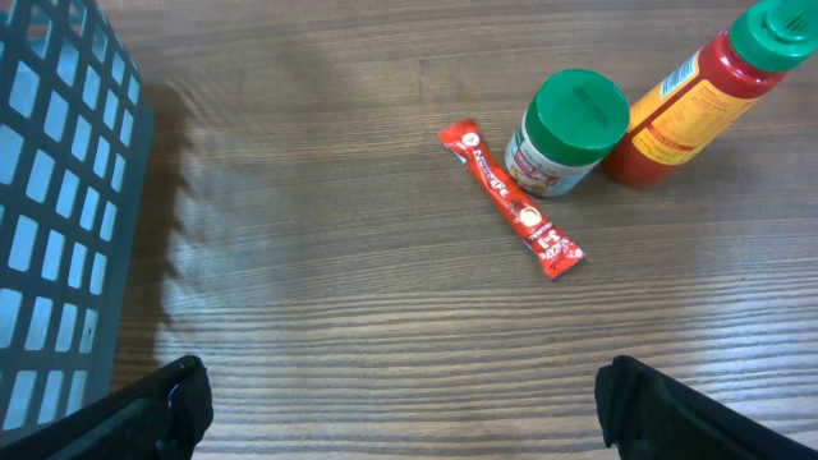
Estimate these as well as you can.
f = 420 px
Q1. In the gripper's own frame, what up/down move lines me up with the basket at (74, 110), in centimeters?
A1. up 3.0

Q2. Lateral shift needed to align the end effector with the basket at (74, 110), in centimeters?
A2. left 19.7

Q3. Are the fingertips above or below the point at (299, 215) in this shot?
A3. Below

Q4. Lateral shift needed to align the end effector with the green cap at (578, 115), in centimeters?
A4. right 11.5

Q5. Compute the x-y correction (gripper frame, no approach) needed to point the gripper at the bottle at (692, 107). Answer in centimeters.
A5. right 18.8 / up 2.6

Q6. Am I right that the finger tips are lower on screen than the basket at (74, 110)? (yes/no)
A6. Yes

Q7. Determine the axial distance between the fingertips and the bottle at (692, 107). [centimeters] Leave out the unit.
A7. 21.1

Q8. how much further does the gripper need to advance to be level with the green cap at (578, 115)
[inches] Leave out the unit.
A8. 8.5

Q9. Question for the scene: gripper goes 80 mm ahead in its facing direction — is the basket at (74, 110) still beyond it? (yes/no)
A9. Yes

